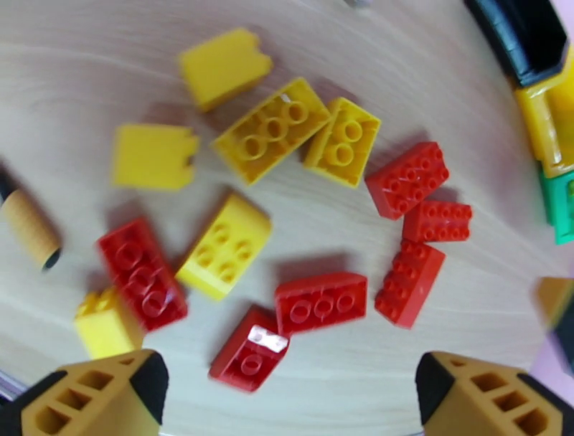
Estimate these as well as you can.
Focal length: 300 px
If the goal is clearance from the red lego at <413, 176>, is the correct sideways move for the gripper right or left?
Left.

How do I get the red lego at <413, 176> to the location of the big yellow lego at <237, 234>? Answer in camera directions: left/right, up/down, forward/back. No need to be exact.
0.11 meters left, 0.04 meters down, 0.02 meters back.

